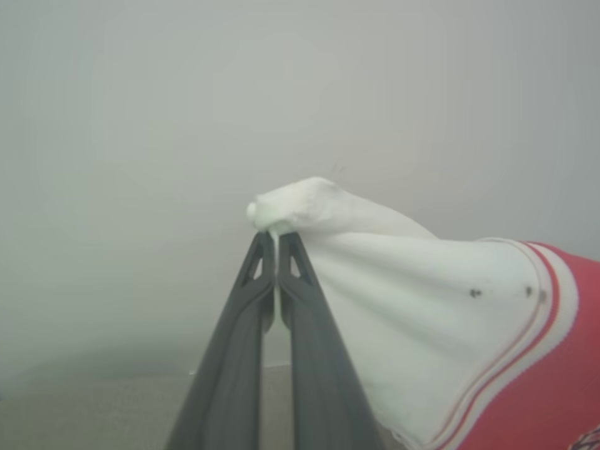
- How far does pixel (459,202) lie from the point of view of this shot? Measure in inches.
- 19.2 inches
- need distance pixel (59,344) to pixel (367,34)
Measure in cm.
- 64.9 centimetres
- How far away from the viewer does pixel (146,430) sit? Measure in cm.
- 32.8 centimetres
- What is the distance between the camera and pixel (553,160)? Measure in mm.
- 475 millimetres
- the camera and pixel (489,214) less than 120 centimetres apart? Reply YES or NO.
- YES
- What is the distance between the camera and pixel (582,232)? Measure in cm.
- 56.2 centimetres
